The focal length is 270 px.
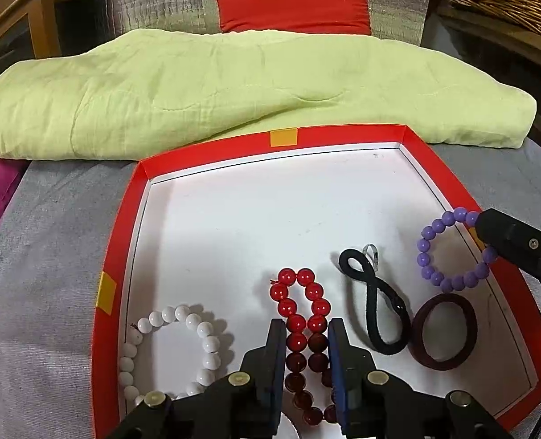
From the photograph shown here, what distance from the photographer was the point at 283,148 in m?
0.249

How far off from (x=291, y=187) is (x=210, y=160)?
8.1 cm

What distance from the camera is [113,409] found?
0.105m

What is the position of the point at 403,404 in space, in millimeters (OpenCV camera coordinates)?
(36, 50, 56)

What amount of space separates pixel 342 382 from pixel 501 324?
14.8 centimetres

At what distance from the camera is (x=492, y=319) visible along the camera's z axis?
130 millimetres

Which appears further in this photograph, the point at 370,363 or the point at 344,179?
the point at 344,179

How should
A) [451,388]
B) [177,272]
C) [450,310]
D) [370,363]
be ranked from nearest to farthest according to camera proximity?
[370,363], [451,388], [450,310], [177,272]

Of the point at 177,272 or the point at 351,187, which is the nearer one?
the point at 177,272

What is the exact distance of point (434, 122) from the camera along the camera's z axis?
267mm

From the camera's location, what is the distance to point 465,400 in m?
0.050

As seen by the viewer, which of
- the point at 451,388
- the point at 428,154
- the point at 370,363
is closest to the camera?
the point at 370,363

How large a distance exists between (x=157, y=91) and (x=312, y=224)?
0.214 m

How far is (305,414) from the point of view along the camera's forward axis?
0.317 feet

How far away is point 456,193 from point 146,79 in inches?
12.75

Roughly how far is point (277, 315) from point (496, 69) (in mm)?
1082

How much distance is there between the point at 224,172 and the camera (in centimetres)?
24.8

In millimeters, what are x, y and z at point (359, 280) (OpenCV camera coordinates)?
(54, 37, 157)

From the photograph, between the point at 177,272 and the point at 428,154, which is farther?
the point at 428,154

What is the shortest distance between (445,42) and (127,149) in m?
1.013

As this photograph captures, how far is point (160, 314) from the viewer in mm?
149

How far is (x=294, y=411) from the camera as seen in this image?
0.111 m

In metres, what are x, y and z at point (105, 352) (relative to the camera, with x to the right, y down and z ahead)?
(-0.098, 0.071, 0.123)
